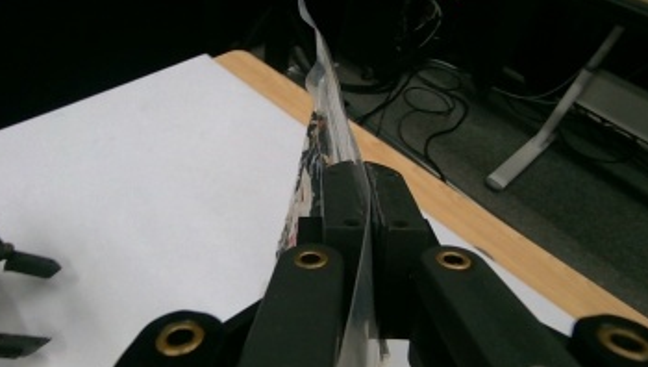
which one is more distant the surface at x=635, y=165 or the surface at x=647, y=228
the surface at x=635, y=165
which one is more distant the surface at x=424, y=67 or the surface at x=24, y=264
the surface at x=424, y=67
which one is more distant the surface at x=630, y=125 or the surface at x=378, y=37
the surface at x=378, y=37
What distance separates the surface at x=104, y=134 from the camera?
roughly 0.53 m
